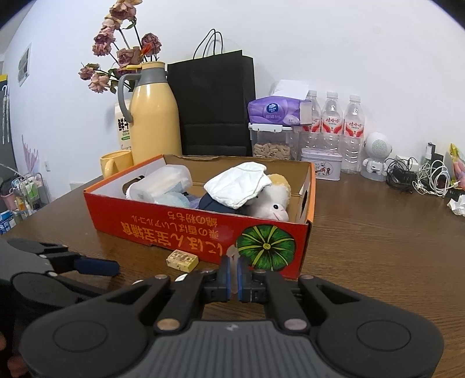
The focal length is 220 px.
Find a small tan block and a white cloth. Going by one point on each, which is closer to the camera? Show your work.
Small tan block: at (180, 260), depth ≈ 23.3 cm
White cloth: at (241, 183), depth ≈ 26.2 cm
Compare the depths: 23.3 < 26.2
Closer: small tan block
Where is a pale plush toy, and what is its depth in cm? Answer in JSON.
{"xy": [270, 203], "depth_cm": 27.7}
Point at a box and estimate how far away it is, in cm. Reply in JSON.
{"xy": [209, 235], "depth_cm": 22.3}
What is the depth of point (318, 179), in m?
0.50
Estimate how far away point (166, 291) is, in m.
0.08
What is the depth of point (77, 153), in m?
0.98
